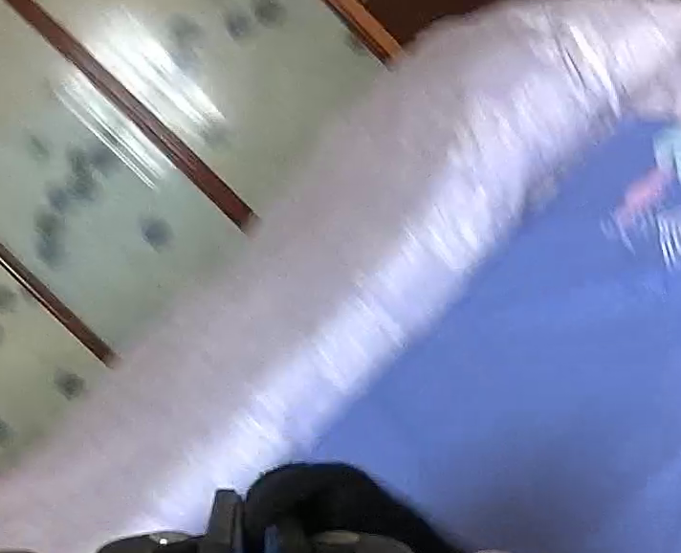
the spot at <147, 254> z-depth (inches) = 100.8
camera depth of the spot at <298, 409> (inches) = 33.7
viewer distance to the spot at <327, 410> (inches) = 33.5
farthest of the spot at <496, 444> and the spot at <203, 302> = spot at <203, 302>
